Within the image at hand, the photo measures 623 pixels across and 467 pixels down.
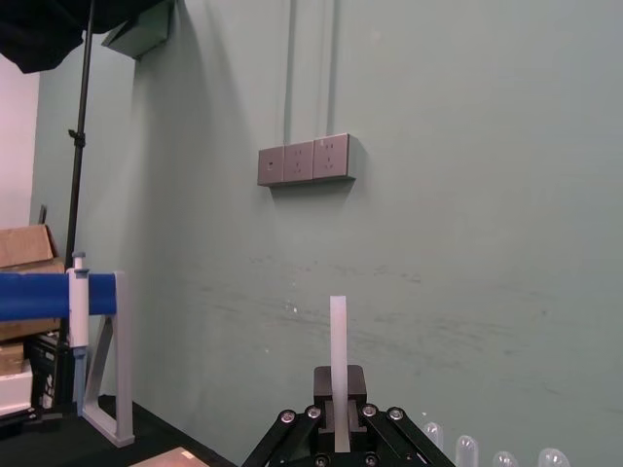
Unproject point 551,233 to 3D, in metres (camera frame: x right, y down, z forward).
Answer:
(0.354, -0.010, 0.571)

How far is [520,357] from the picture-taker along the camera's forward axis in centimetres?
58.8

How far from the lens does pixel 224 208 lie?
3.534ft

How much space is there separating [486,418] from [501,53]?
1.973 feet

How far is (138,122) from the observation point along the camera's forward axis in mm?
1438

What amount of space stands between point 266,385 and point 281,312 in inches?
7.42

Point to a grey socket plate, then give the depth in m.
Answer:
[303, 161], 0.849 m

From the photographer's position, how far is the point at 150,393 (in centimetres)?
127.9

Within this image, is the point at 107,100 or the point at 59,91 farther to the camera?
the point at 59,91

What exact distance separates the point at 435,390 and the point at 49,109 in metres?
2.520

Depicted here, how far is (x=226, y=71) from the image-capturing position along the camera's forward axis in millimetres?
1105

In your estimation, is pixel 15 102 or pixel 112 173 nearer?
pixel 112 173

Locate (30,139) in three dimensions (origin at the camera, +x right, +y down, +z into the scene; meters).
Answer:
(-1.709, -0.602, 2.279)

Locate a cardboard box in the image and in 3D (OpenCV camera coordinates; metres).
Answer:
(22, 249), at (-1.196, 0.040, 1.552)

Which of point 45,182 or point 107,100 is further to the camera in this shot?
point 45,182

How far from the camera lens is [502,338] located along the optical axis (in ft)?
1.983

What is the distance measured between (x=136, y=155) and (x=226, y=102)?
0.542 meters

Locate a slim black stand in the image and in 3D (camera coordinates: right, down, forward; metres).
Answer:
(78, 156), at (-0.656, -0.232, 1.052)

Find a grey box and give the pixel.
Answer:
(141, 28)

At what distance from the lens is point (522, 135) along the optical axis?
0.605 meters

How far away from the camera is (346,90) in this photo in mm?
828
